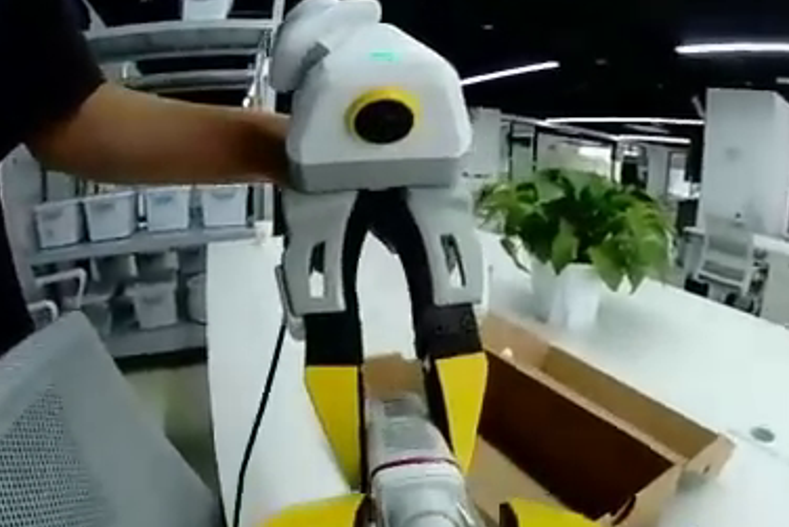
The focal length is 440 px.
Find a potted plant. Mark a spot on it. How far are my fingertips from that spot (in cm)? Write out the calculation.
Where the fingertips would meet: at (474, 476), depth: about 12.8 cm
Potted plant: at (590, 232), depth: about 73.5 cm
Forward = object depth - fingertip depth = 73.5 - 12.8 = 60.7 cm
Right of the fingertips: about 25.5 cm
Down from the fingertips: about -16.6 cm
Total distance = sqrt(forward^2 + right^2 + down^2) = sqrt(60.7^2 + 25.5^2 + (-16.6)^2) = 67.9 cm
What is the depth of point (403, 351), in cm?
68.9
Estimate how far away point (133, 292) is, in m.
1.996
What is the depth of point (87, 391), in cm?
21.9
